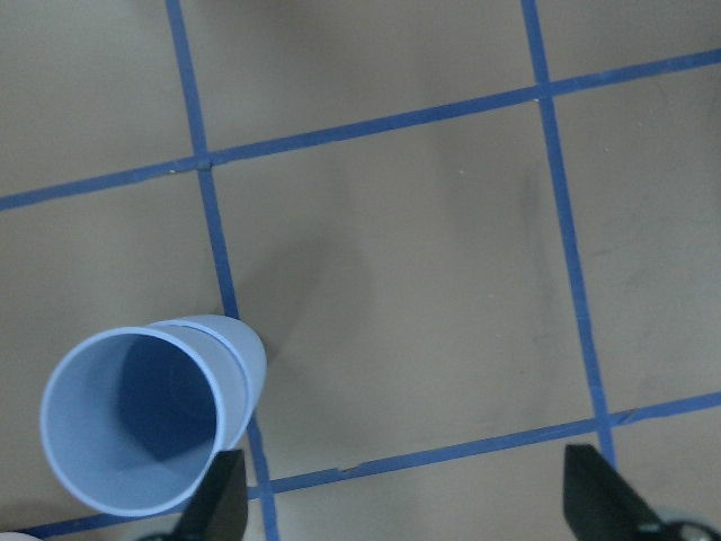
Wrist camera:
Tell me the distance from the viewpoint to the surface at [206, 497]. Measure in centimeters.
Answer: 11.9 cm
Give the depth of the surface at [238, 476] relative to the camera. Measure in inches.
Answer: 5.4 in
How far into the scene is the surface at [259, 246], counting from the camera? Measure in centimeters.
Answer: 36.6 cm
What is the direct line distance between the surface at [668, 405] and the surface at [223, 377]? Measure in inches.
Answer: 12.1 in
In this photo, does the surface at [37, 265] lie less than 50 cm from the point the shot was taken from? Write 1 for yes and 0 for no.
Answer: 1
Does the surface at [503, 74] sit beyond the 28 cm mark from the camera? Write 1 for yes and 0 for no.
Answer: 1
